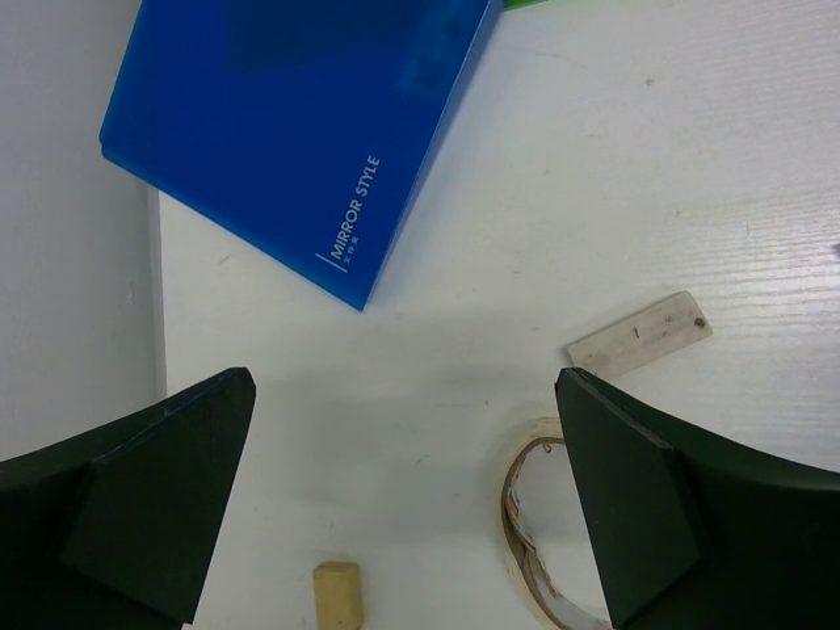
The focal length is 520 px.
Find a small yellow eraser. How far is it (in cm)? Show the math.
Pixel: (336, 580)
Edges: (315, 597), (362, 594)
Size in pixels = sqrt((362 - 315)^2 + (597 - 594)^2) = 47 px
Physical size: about 2.4 cm
Depth = focal length * physical size / size in pixels = 520 * 2.4 / 47 = 26.6 cm
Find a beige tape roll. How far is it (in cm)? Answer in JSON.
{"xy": [549, 607], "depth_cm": 23.2}
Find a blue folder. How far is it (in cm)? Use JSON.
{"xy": [290, 118], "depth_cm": 27.2}
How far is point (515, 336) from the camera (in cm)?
23.7
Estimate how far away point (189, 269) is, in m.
0.309
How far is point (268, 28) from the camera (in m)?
0.280
